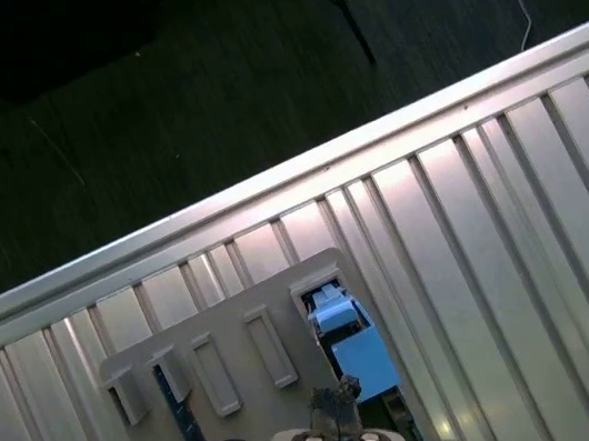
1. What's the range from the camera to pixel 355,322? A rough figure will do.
0.20 meters.
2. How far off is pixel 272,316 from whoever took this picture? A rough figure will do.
0.33 meters.
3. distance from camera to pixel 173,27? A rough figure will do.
1.17 meters.
